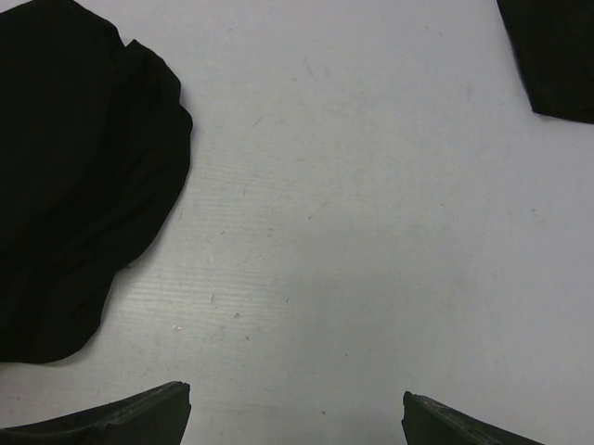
<question>depth of the table at x=371, y=185
Use cm.</question>
<answer>Roughly 30.5 cm from the viewpoint.</answer>
<question>In the actual world, the spot at x=567, y=219 is how far from the table at x=371, y=185 (cm)?</question>
<answer>They're about 17.6 cm apart.</answer>
<question>Find the distance between the spot at x=567, y=219 and the camera. Use cm.</question>
<answer>Looks like 31.5 cm.</answer>
<question>In this picture, how far from the camera is the spot at x=415, y=379 (cm)?</question>
<answer>Depth: 25.5 cm.</answer>
<question>camera to the spot at x=548, y=21 distance pls
Use cm.</question>
<answer>Roughly 38.0 cm from the viewpoint.</answer>
<question>Could you estimate how far the spot at x=67, y=280 is from the camera (cm)?</question>
<answer>Roughly 23.1 cm from the viewpoint.</answer>
<question>the depth at the spot at x=527, y=182 (cm)?</question>
<answer>It's roughly 32.4 cm from the lens.</answer>
<question>Now find how far the spot at x=415, y=379 is from the spot at x=214, y=164. Use cm.</question>
<answer>roughly 22.1 cm</answer>
